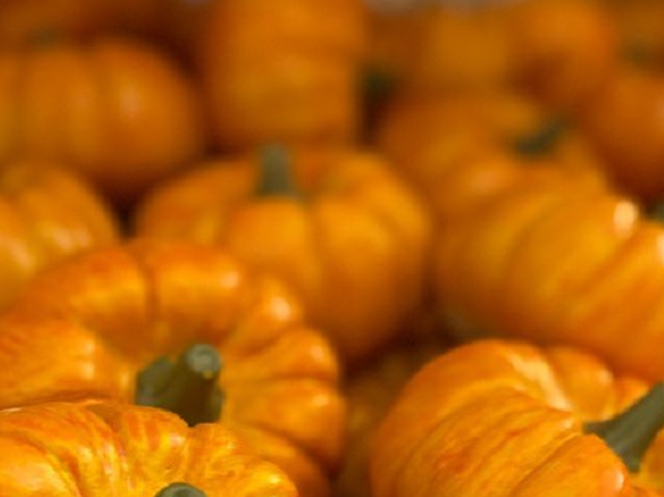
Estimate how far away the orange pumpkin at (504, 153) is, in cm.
38.8
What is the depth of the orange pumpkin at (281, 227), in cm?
31.7
